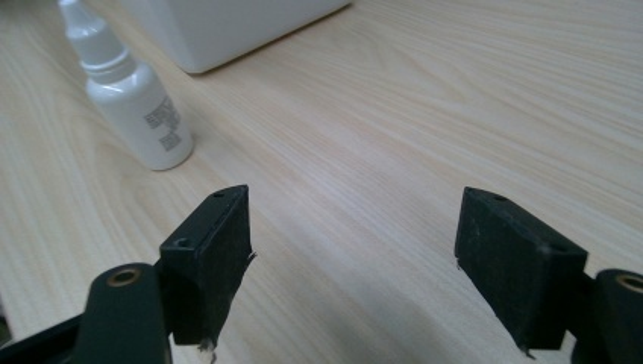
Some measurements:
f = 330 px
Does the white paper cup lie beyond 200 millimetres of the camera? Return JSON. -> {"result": null}
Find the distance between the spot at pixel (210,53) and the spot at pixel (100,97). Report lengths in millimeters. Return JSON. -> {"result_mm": 95}
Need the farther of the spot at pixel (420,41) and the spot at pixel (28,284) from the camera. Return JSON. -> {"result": "spot at pixel (420,41)"}
